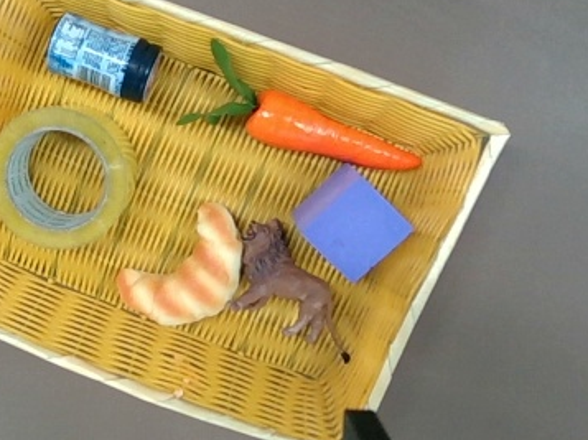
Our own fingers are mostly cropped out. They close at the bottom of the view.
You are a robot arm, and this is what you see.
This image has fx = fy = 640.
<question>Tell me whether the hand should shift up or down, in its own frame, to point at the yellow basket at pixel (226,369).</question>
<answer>down</answer>
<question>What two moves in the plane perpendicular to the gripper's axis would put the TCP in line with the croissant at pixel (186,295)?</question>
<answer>0.1 centimetres to the right / 6.4 centimetres down</answer>
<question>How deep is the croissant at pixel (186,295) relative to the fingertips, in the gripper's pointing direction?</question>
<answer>34.5 centimetres</answer>
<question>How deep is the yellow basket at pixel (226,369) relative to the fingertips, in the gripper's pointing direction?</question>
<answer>36.1 centimetres</answer>
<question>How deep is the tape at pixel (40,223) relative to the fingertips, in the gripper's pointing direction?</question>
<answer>34.2 centimetres</answer>
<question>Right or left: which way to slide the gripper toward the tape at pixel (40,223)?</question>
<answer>left</answer>
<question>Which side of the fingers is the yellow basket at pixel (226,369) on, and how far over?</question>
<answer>3.4 centimetres to the right</answer>
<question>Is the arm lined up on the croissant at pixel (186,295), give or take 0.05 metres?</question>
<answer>nope</answer>
